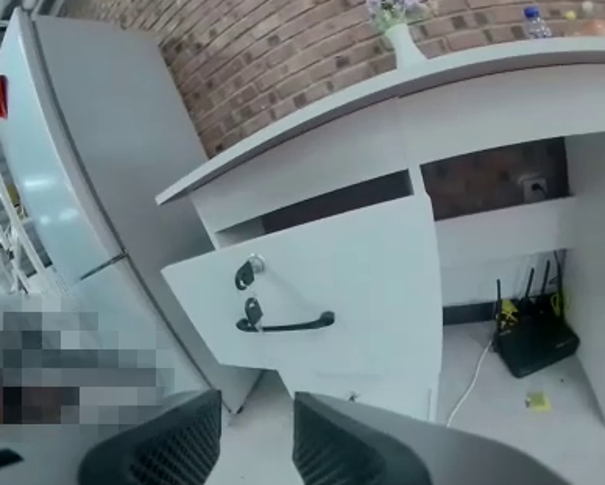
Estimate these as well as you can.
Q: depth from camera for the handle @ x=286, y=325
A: Close to 0.23 metres.
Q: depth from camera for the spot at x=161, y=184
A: Close to 0.63 metres.
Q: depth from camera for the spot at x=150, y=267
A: Close to 0.53 metres.
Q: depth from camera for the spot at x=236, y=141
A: Close to 0.87 metres.
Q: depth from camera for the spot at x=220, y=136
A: Close to 0.88 metres.
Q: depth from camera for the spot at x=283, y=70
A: Close to 0.73 metres.
